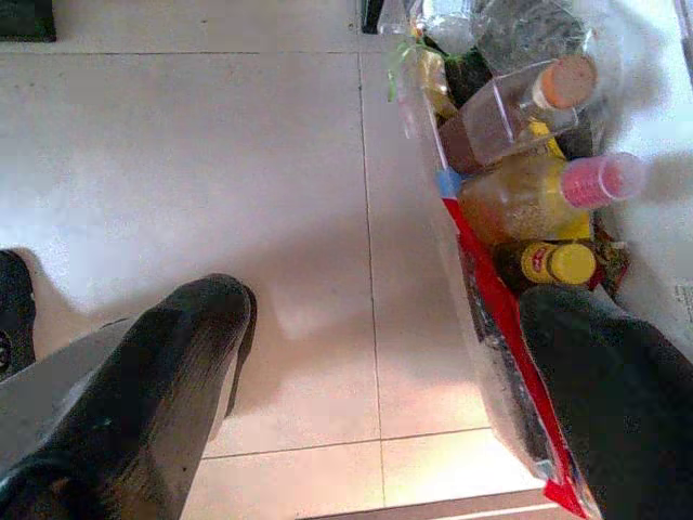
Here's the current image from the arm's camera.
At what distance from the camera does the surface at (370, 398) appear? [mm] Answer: Around 663 mm.
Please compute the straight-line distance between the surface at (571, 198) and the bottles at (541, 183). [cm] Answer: Around 2.8 cm.
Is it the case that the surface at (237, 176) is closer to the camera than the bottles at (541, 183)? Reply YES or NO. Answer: NO.
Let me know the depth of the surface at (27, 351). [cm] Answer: Around 59.9 cm.
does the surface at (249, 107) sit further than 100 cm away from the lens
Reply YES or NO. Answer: NO.
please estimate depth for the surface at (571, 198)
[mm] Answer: Around 330 mm.
